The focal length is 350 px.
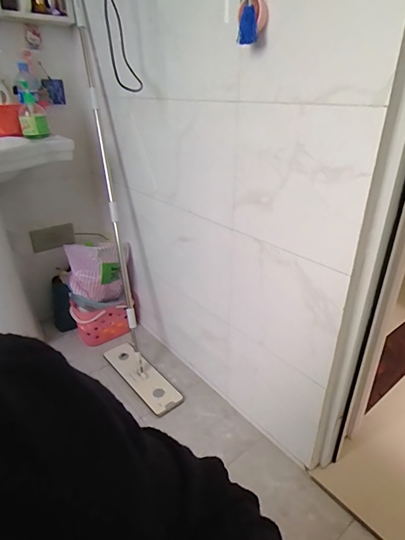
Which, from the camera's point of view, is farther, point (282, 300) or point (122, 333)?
point (122, 333)

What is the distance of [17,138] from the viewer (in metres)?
1.087

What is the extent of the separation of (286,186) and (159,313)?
2.673 feet

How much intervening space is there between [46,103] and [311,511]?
1413 millimetres

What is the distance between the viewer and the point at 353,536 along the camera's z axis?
2.634 ft

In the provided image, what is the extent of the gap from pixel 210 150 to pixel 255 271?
13.85 inches

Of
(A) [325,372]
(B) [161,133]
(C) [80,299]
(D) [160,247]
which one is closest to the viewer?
(A) [325,372]

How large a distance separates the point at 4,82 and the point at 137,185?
1.510ft

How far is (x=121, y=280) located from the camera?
1345 millimetres

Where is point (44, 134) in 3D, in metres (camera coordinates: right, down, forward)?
(-0.476, -0.409, 1.072)

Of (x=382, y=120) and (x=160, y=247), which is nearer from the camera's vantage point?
(x=382, y=120)

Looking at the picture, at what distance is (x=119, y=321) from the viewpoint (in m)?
1.383

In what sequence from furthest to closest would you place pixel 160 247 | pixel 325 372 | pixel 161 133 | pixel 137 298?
pixel 137 298, pixel 160 247, pixel 161 133, pixel 325 372

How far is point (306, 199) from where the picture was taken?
2.361 ft

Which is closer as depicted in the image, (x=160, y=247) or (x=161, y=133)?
(x=161, y=133)

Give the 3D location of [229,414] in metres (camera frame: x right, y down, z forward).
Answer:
(0.083, 0.449, 1.103)

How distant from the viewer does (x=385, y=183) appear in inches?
24.37

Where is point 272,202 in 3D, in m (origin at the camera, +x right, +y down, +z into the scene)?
(0.149, -0.143, 0.754)

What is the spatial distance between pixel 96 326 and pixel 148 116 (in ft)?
2.484

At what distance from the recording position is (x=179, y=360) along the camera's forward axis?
133.1cm

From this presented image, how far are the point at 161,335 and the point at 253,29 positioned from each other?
1071mm

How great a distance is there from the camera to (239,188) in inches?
33.08

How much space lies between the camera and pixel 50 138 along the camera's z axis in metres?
1.063
